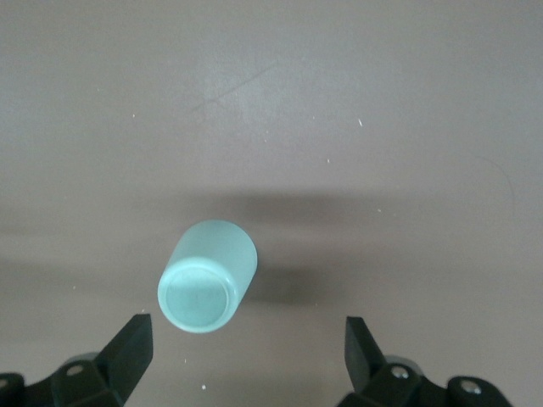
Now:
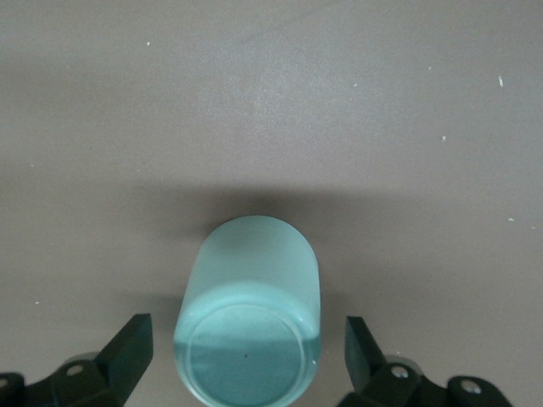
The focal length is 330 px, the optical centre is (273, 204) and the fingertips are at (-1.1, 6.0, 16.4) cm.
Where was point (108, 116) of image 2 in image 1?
[105, 159]
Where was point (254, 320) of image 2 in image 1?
[199, 276]
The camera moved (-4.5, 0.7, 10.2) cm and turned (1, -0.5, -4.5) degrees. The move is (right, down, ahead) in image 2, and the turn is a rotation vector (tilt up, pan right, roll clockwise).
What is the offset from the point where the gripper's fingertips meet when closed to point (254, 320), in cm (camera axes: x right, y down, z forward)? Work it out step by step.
Same point in image 1: (199, 276)
Lens distortion: small
Corrected for the turn = (199, 276) rotated by (-1, 0.5, 4.5) degrees = (196, 276)
Parallax in x = 196 - 254 = -58 px
Pixels from centre = 196 - 273 = -77 px
Depth = (focal length · move right - pixels from centre · move ahead) / parallax = (330 · (-4.5) - (-77) · 10.2) / (-58) = (-1485 - (-785.4)) / (-58) = -699.6 / (-58) = 12.1 cm
Right of the camera = (x - centre x) · depth / focal length = (254 - 273) · 12.1 / 330 = -0.7 cm
Down from the camera = (y - centre y) · depth / focal length = (320 - 204) · 12.1 / 330 = 4.3 cm
From the fingertips = (right, down, depth) - fingertips = (-0.7, 4.3, 12.1) - (-1.1, 6.0, 16.4) = (0.4, -1.7, -4.3) cm
Is that point where the fingertips would close? no
